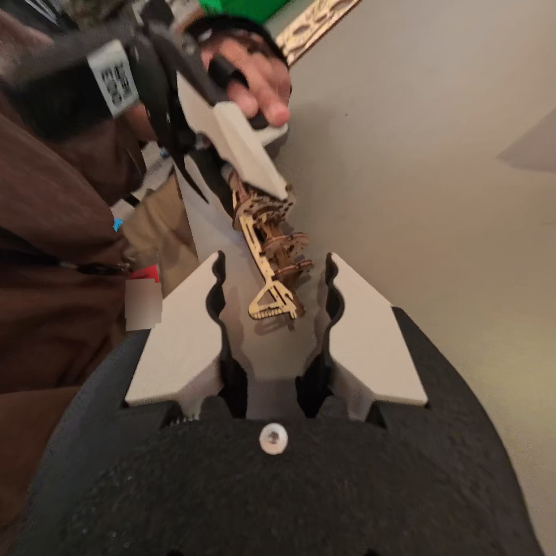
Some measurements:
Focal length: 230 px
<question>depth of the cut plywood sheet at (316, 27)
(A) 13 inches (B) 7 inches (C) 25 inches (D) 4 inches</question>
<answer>(A) 13 inches</answer>
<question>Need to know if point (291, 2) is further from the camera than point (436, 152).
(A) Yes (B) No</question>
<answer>(A) Yes</answer>
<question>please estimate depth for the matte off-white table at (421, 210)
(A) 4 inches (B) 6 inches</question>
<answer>(B) 6 inches</answer>
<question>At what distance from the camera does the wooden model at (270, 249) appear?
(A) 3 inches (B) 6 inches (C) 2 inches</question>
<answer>(B) 6 inches</answer>
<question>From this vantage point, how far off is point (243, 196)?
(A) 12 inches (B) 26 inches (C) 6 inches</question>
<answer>(C) 6 inches</answer>
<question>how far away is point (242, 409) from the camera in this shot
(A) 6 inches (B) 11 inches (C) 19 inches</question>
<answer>(A) 6 inches</answer>
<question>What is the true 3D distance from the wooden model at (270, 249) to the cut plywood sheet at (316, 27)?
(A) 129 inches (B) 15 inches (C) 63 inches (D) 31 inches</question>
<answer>(B) 15 inches</answer>
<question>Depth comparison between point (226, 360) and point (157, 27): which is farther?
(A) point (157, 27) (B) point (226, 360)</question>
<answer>(A) point (157, 27)</answer>
